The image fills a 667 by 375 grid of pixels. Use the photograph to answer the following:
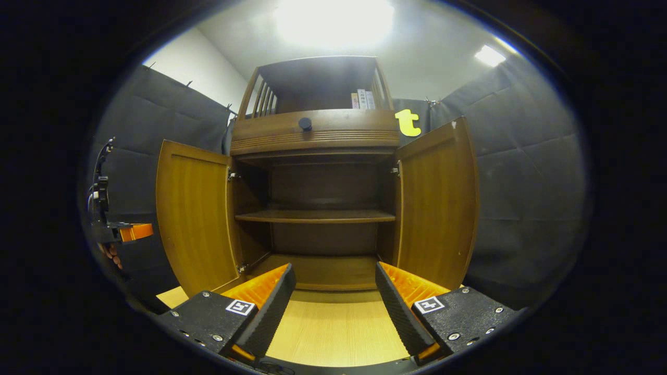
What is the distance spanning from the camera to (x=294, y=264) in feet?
2.280

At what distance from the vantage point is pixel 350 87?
774 mm

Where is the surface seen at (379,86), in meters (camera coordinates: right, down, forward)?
(0.203, -0.547, 0.606)

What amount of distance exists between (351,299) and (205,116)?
1729mm

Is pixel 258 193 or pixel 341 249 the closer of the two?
pixel 258 193

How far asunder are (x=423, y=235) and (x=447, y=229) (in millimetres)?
93

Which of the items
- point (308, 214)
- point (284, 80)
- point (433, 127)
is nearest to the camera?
point (308, 214)

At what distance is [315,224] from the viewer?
33.09 inches

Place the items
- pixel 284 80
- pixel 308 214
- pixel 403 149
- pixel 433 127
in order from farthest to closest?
1. pixel 433 127
2. pixel 284 80
3. pixel 308 214
4. pixel 403 149

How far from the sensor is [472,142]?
184 mm

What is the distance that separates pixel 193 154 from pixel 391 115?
0.596 m

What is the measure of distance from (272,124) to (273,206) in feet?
1.557

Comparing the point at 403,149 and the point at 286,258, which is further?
the point at 286,258

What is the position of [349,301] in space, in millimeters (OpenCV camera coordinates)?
(58, 474, 505)

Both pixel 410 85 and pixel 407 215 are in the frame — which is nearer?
pixel 407 215

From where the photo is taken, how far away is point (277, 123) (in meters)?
0.476

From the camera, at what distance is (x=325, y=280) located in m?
0.546

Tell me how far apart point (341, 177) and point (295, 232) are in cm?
40.1

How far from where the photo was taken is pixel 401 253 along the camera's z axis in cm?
44.1

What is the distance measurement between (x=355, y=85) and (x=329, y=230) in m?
0.915

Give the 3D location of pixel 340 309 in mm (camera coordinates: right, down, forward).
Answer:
(19, 474, 454)

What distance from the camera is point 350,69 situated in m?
0.611

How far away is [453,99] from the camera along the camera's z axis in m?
0.804
